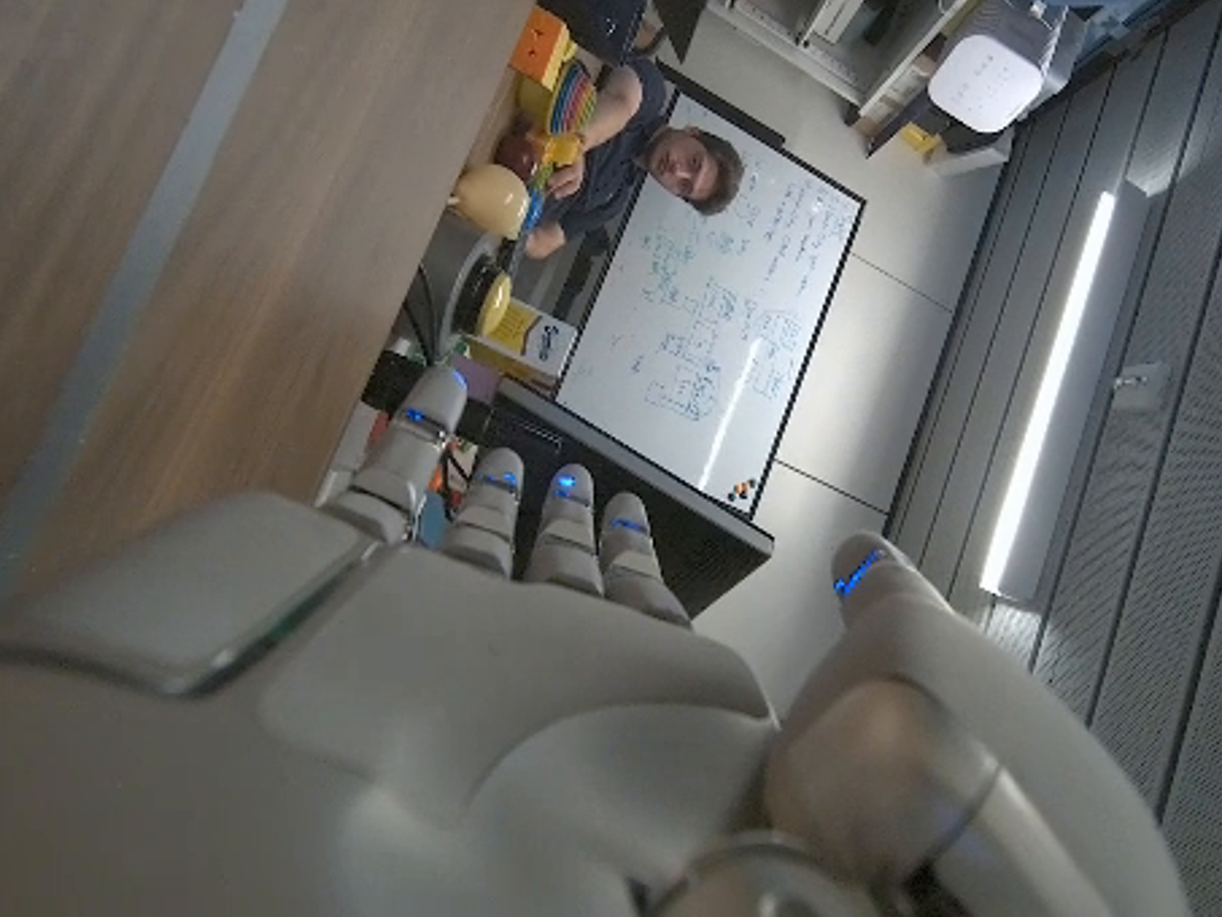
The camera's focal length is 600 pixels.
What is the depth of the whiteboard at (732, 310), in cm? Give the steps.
Actual size ≈ 73.7 cm
Opposite edges: (610, 261), (810, 341)
Size in pixels = sqrt((810 - 610)^2 + (341 - 261)^2) = 215 px
Distance from the camera = focal length * actual size / size in pixels = 600 * 73.7 / 215 = 205.7 cm
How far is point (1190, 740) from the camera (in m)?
1.256
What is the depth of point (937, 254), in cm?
245.1
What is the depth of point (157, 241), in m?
0.194
